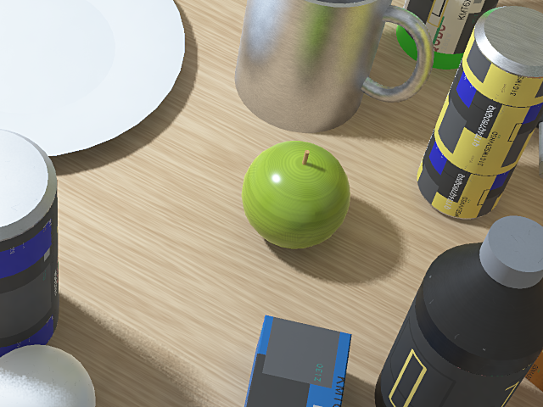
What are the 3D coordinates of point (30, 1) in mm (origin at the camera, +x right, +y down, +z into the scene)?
(-160, -134, 742)

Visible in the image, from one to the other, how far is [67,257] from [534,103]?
27.1cm

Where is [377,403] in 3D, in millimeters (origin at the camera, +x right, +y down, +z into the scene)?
(57, 106, 598)

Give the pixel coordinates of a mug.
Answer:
[320,59]

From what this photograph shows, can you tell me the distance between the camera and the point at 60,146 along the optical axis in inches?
25.95

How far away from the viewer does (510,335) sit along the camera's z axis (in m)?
0.502

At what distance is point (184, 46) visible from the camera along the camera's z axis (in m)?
0.722

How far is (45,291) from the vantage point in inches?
21.68

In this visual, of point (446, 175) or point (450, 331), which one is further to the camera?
point (446, 175)

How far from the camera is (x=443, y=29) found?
0.736 meters

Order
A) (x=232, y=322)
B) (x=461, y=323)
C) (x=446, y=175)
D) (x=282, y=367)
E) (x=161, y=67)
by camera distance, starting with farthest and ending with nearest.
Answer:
(x=161, y=67)
(x=446, y=175)
(x=232, y=322)
(x=282, y=367)
(x=461, y=323)

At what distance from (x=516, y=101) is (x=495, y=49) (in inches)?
1.25

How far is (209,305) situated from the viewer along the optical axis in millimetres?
625

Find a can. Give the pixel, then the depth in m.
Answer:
(486, 114), 0.612 m

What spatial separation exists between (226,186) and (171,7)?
0.463 ft

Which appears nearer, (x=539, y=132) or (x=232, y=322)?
(x=232, y=322)

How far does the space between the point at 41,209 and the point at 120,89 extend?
0.210 m

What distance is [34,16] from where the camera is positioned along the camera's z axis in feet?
2.409

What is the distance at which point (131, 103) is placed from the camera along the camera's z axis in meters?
0.690
